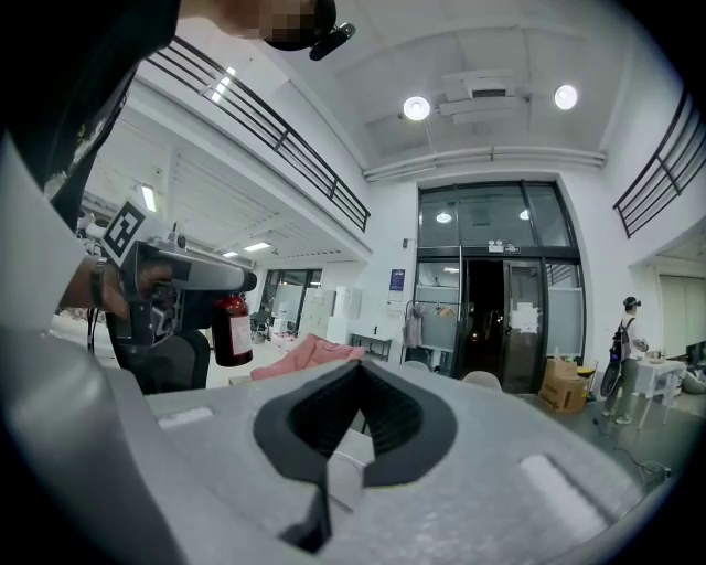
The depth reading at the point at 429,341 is 3.03 m.
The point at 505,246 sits 2.64 m from the camera.
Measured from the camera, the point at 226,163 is 1.33 m away.
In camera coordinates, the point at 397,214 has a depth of 3.79 m.
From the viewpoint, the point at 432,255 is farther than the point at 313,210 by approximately 0.98 m.
